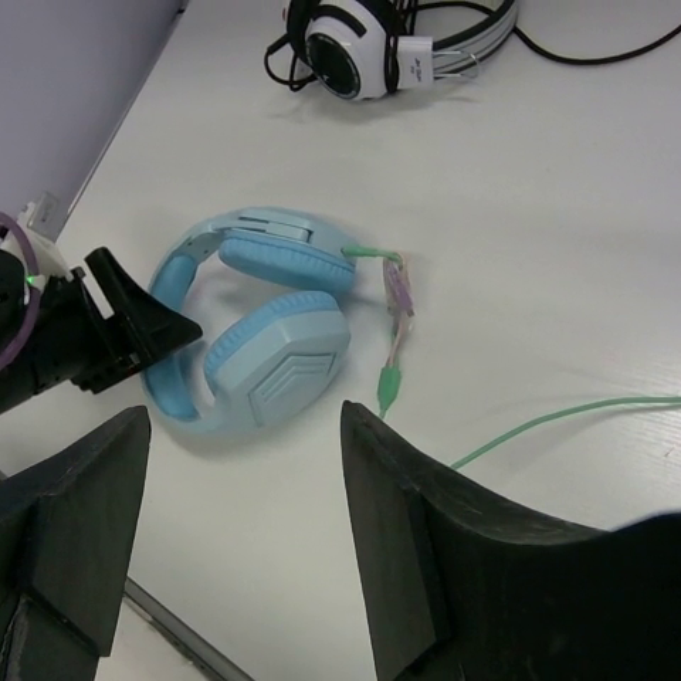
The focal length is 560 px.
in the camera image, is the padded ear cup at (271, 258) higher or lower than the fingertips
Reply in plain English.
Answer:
The padded ear cup at (271, 258) is higher in the camera image.
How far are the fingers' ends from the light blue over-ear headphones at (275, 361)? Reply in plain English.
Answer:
From the fingertips, the distance to the light blue over-ear headphones at (275, 361) comes to 21.6 cm.
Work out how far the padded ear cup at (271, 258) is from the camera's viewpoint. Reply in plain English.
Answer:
From where the picture was taken, the padded ear cup at (271, 258) is about 40.8 cm away.
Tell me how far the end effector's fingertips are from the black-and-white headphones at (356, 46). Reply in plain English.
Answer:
The Euclidean distance from the gripper fingertips to the black-and-white headphones at (356, 46) is 42.0 cm.
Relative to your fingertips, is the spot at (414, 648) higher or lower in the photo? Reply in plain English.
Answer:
The spot at (414, 648) is lower in the photo.
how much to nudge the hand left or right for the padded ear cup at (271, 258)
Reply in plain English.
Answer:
For the fingers to line up with the padded ear cup at (271, 258), the hand should shift 1.2 cm right.
